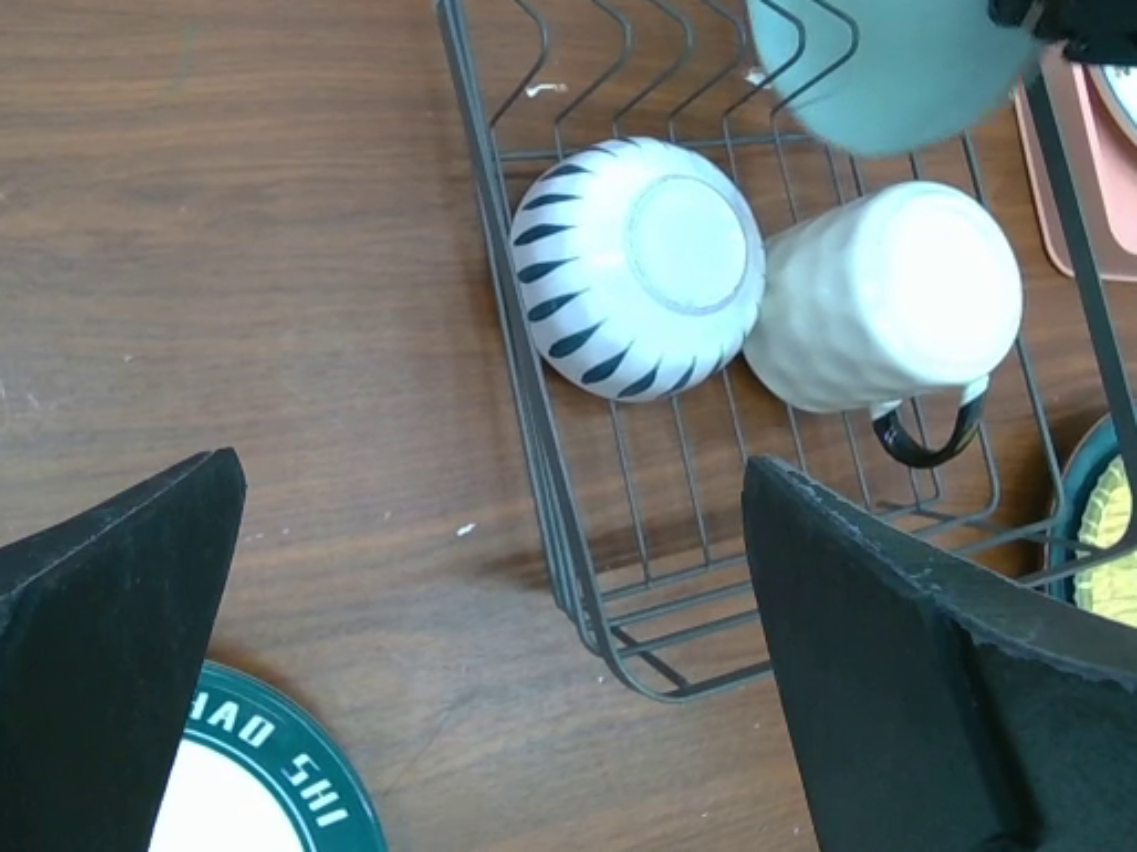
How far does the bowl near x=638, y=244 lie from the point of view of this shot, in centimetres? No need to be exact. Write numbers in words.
thirty-three centimetres
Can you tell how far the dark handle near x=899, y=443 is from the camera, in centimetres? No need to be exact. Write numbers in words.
thirty-nine centimetres
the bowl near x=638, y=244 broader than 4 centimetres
yes
